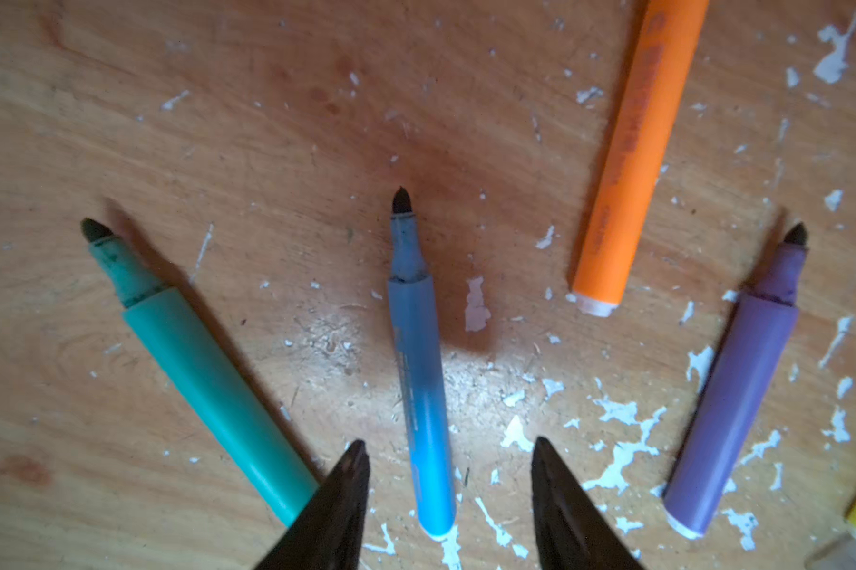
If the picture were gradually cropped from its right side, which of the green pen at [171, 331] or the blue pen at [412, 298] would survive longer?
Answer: the green pen
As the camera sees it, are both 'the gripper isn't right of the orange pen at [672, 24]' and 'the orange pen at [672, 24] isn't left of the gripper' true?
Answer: yes
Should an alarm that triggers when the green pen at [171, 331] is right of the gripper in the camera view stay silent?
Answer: yes
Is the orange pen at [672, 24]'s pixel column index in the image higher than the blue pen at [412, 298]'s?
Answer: yes
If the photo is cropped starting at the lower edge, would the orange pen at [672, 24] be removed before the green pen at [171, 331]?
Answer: no
